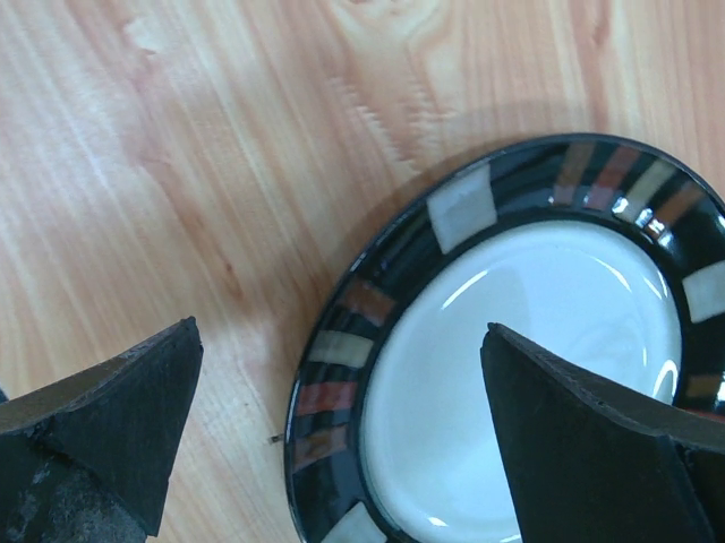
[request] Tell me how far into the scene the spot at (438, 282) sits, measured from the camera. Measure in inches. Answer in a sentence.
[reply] Along the camera's viewing axis, the spot at (438, 282) is 7.3 inches out.
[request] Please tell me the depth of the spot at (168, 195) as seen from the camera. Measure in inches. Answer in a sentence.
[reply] The spot at (168, 195) lies at roughly 6.3 inches from the camera.
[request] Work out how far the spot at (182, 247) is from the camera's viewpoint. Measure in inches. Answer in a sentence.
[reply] The estimated depth of the spot at (182, 247) from the camera is 6.5 inches.
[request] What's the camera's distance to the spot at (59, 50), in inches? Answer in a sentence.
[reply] The depth of the spot at (59, 50) is 5.6 inches.
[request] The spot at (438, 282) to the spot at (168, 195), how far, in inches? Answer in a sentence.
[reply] In the real scene, the spot at (438, 282) and the spot at (168, 195) are separated by 4.0 inches, point to point.
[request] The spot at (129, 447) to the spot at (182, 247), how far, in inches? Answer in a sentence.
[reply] The spot at (129, 447) and the spot at (182, 247) are 3.3 inches apart.
